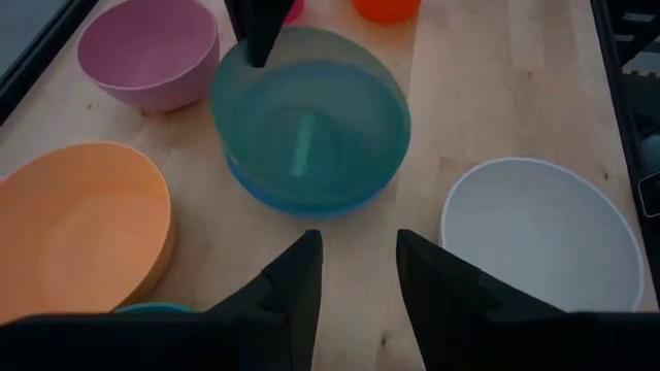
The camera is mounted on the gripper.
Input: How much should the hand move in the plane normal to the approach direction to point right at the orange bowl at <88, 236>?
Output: left by 0.258 m and down by 0.104 m
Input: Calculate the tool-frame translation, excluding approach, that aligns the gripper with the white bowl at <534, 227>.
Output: right by 0.186 m and down by 0.090 m
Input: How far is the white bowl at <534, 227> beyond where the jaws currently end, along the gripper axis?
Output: 0.195 m
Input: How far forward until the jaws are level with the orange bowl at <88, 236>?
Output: 0.200 m
